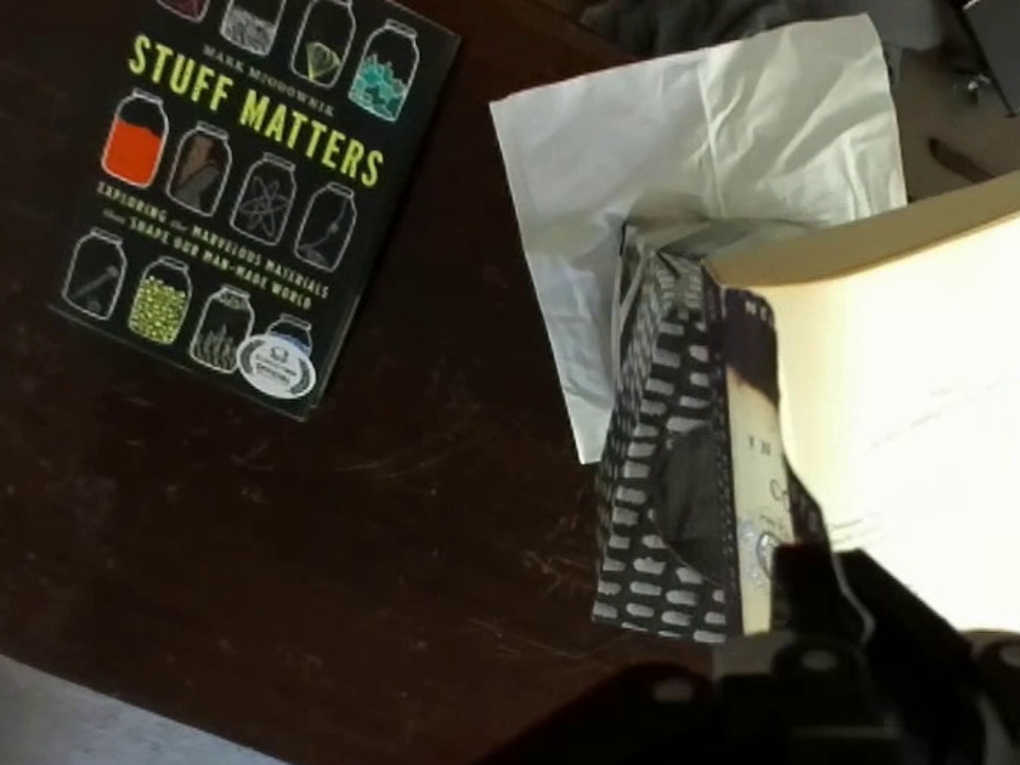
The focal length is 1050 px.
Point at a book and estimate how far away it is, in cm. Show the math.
Position in the image: (264, 119)
Opposite edges: (105, 112), (389, 223)
Span in the image = √((389 - 105)² + (223 - 112)²) = 305 px
True span ≈ 15.1 cm
Depth = focal length · true span / span in the image = 1050 · 15.1 / 305 = 52.0 cm
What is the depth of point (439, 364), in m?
0.593
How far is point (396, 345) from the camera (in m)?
0.590
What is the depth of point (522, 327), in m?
0.586
